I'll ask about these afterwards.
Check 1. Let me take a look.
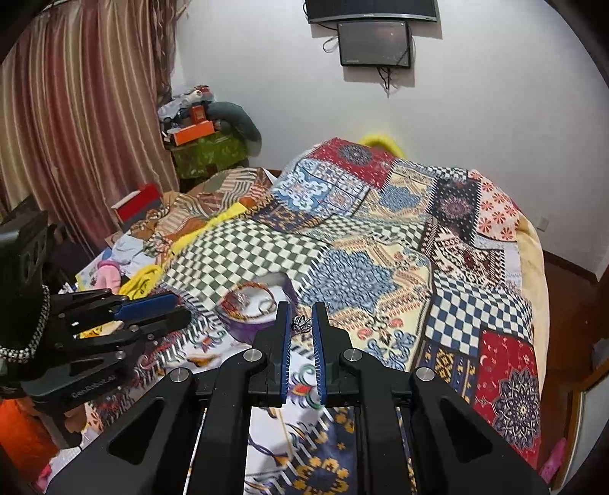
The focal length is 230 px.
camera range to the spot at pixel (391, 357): 212 mm
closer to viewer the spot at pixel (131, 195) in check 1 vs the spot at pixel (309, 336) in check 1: the spot at pixel (309, 336) in check 1
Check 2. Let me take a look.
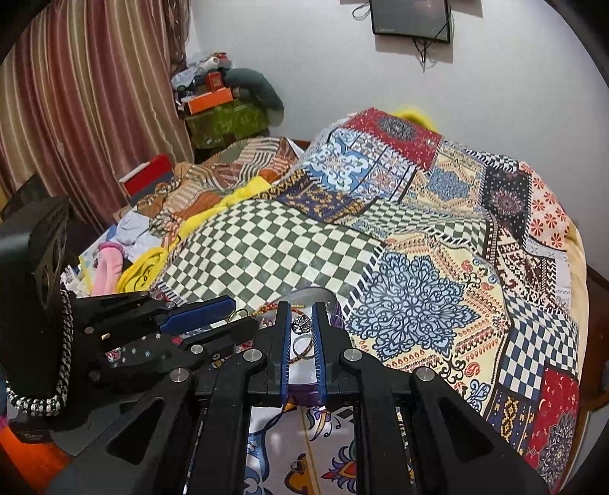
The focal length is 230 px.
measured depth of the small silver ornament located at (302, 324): 191 mm
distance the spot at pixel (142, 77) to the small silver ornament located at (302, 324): 1930 mm
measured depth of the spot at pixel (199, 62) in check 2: 1264 mm
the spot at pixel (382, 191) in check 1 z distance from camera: 606 mm
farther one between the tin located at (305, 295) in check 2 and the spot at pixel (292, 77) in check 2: the spot at pixel (292, 77) in check 2
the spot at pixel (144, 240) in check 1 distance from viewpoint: 779 mm
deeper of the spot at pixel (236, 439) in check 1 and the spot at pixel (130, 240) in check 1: the spot at pixel (130, 240) in check 1
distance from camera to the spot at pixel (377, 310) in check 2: 221 mm
